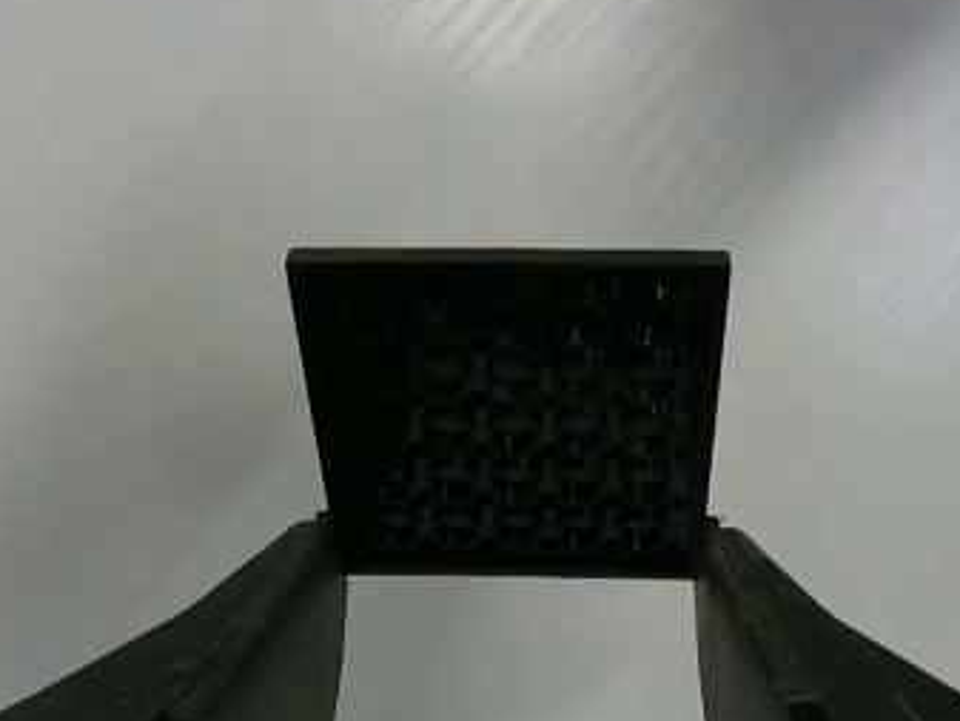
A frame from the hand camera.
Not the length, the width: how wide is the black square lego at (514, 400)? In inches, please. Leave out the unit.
1.9
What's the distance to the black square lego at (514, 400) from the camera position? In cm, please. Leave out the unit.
13.0
